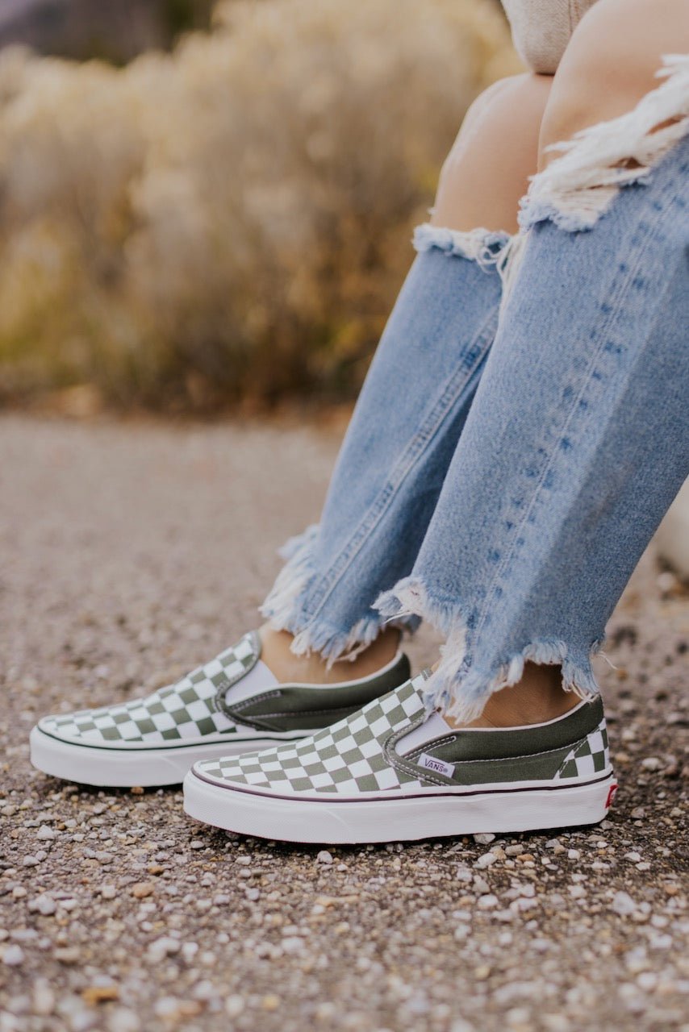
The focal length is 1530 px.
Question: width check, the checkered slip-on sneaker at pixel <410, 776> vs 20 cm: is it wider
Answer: nope

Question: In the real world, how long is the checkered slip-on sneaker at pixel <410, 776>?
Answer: 26.7 cm

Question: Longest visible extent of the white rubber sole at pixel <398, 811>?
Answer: 26.2 cm

